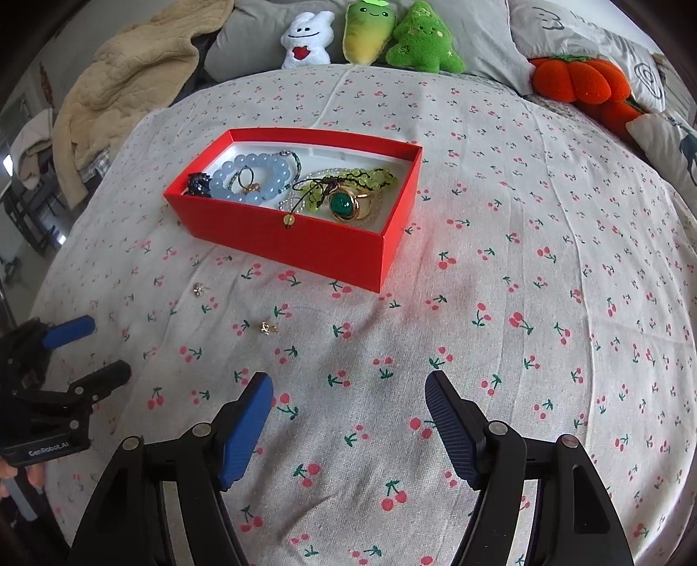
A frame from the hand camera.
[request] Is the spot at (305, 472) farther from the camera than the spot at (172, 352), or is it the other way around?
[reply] spot at (172, 352)
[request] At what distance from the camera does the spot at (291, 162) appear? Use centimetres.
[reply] 18.4
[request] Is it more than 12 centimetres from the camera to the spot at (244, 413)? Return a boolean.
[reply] false
